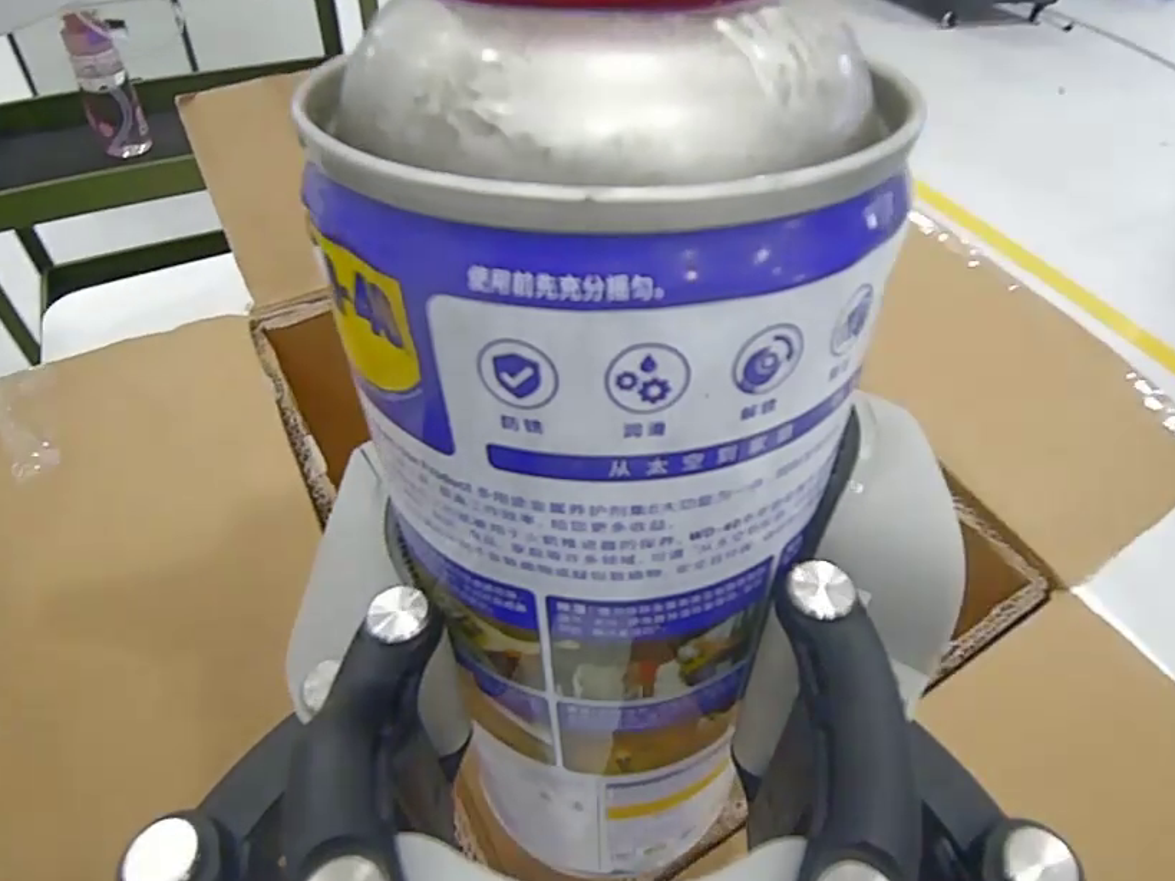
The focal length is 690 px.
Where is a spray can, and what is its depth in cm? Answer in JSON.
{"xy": [606, 185], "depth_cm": 5.6}
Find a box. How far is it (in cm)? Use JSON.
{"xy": [141, 507], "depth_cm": 25.1}
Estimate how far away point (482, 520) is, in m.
0.078
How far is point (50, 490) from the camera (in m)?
0.253
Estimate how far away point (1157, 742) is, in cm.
21.6
